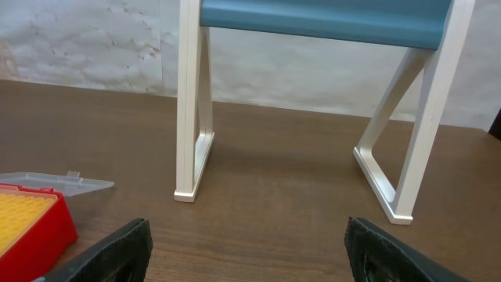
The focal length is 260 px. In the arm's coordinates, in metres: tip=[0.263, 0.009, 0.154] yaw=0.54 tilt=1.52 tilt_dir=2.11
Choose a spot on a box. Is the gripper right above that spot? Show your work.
Box: pixel (30, 220)
Where the gripper would land: below the image
Offset right in the image ~ -0.186 m
Offset up in the image ~ 0.083 m
Image right, in the arm's axes = (cos(yaw), sin(yaw)) = (cos(0.54), sin(0.54)) = (0.858, 0.514)
Image up, in the arm's axes = (-sin(yaw), cos(yaw)) = (-0.514, 0.858)
Move = offset right * image right + offset up * image up = -0.186 * (0.858, 0.514) + 0.083 * (-0.514, 0.858) = (-0.202, -0.024) m
Target = tip + move = (0.263, 0.009) + (-0.202, -0.024) = (0.061, -0.015) m
Distance to move = sqrt((-0.202)**2 + (-0.024)**2) = 0.203 m
Lined up (within 0.02 m)? 0.203 >= 0.02, so no
